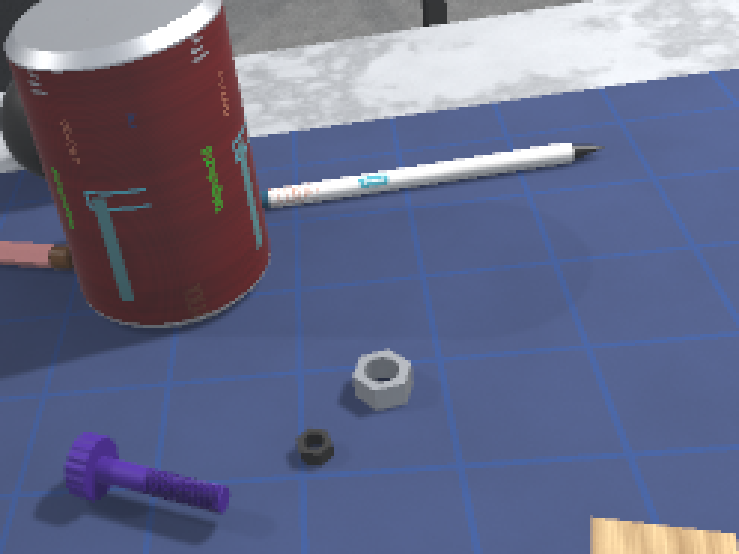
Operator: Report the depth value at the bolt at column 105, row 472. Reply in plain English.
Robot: Roughly 11.2 inches.
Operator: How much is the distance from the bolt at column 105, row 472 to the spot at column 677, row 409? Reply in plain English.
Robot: approx 6.4 inches
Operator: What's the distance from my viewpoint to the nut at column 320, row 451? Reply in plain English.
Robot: 11.6 inches from the camera.
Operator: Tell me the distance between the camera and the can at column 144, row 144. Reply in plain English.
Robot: Approximately 12.0 inches.
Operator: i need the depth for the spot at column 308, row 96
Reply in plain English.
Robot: Depth: 19.2 inches.
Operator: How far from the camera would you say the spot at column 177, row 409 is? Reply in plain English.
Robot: Around 12.6 inches.
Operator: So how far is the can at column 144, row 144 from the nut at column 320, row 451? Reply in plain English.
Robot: Straight line: 4.2 inches.
